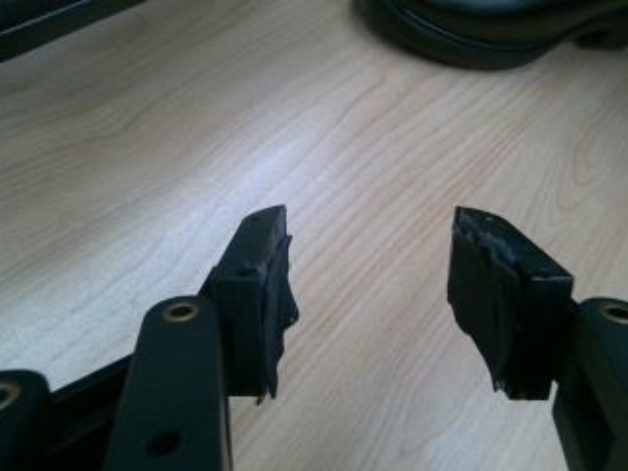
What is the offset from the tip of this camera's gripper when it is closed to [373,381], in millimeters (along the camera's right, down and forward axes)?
(12, 59, 66)

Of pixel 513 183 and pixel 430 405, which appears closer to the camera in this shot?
pixel 430 405

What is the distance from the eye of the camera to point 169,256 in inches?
6.72

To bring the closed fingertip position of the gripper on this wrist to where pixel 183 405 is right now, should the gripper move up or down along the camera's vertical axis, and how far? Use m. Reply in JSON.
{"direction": "down", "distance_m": 0.020}

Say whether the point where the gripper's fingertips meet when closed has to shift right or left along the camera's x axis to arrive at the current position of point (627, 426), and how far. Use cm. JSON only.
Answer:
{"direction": "right", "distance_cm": 2.4}

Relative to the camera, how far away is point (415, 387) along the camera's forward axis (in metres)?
0.18

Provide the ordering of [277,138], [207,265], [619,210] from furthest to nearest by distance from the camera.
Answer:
[619,210]
[277,138]
[207,265]

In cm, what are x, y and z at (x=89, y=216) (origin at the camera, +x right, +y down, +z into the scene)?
(-8.7, -0.7, 16.7)

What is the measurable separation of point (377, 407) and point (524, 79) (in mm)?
245

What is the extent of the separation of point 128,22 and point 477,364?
0.758 ft

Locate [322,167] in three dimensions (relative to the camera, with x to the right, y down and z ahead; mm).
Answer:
(5, -33, 209)

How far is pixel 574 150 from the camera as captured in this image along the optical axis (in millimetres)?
278

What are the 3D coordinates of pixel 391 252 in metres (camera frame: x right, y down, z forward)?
(0.037, 0.008, 0.204)

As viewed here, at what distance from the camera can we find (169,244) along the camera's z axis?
6.79 inches

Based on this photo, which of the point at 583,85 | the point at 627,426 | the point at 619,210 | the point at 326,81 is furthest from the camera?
the point at 583,85

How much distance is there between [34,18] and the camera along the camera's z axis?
0.597 ft

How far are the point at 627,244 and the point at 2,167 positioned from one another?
0.33 m

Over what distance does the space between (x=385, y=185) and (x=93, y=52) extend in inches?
5.87

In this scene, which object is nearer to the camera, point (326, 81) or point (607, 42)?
point (326, 81)

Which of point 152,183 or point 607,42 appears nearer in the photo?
point 152,183

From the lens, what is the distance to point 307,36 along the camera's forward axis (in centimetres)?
23.9

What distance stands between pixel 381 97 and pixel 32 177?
17.3 cm

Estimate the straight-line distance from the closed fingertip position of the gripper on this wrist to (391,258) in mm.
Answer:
95

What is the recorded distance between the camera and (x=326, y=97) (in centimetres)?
22.7

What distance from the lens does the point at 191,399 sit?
0.182ft

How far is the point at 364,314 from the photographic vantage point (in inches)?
7.38

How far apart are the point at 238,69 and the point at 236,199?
72mm
